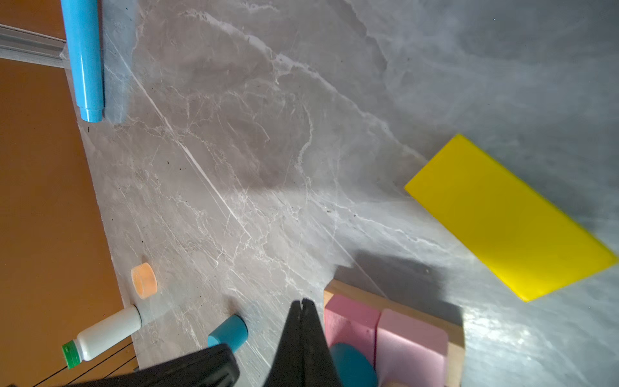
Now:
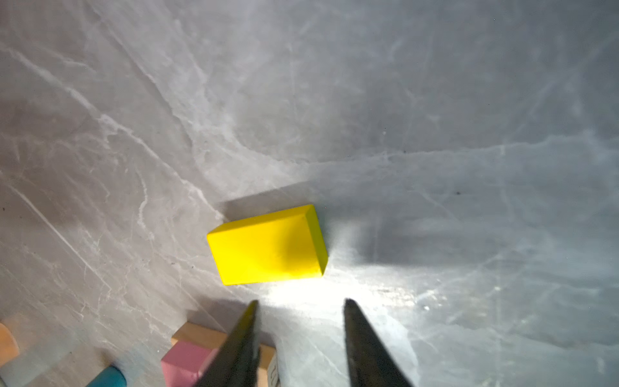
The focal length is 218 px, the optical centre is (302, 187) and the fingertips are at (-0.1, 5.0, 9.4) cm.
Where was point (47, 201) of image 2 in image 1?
[206, 152]
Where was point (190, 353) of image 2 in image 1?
[356, 308]
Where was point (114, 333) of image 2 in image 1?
[245, 282]
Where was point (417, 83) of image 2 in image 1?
out of view
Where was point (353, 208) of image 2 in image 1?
out of view
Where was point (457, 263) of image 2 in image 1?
out of view
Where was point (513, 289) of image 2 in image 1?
out of view
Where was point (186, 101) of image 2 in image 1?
[390, 14]
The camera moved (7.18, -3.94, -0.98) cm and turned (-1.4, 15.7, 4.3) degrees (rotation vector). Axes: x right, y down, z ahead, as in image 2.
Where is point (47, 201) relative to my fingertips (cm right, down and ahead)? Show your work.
Match in image 1: (206, 152)
Lens distortion: small
Corrected for the turn = (206, 152) rotated by (1.4, -15.7, -4.3) degrees = (119, 151)
Parallax in x = 119 − 47 = 72 px
Pixels from centre = 119 − 302 = -183 px
Depth = (focal length × move right − pixels from centre × move ahead) ÷ parallax = (218 × 7.18 − (-183) × (-0.98)) ÷ 72 = (1565.24 − 179.34) ÷ 72 = 1385.9 ÷ 72 = 19.2 cm
Right of the camera = (x − centre x) × depth ÷ focal length = (47 − 302) × 19.2 ÷ 218 = -22.5 cm
Down from the camera = (y − centre y) × depth ÷ focal length = (201 − 187) × 19.2 ÷ 218 = 1.2 cm
From the fingertips = (right, down, depth) − fingertips = (-22.5, 1.2, 19.2) − (-0.1, 5.0, 9.4) = (-22.4, -3.8, 9.8) cm
Between the fingers? no
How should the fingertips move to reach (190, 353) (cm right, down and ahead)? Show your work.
Match in image 1: (356, 308)
Lens distortion: small
Corrected for the turn = (356, 308) rotated by (1.4, -15.7, -4.3) degrees = (303, 295)
Parallax in x = 303 − 190 = 113 px
Pixels from centre = 303 − 302 = 1 px
Depth = (focal length × move right − pixels from centre × move ahead) ÷ parallax = (218 × 7.18 − 1 × (-0.98)) ÷ 113 = (1565.24 − (-0.98)) ÷ 113 = 1566.22 ÷ 113 = 13.9 cm
Right of the camera ≈ -7.2 cm
Down from the camera ≈ 9.9 cm
From the fingertips = (right, down, depth) − fingertips = (-7.2, 9.9, 13.9) − (-0.1, 5.0, 9.4) = (-7.1, 4.9, 4.5) cm
Between the fingers? no
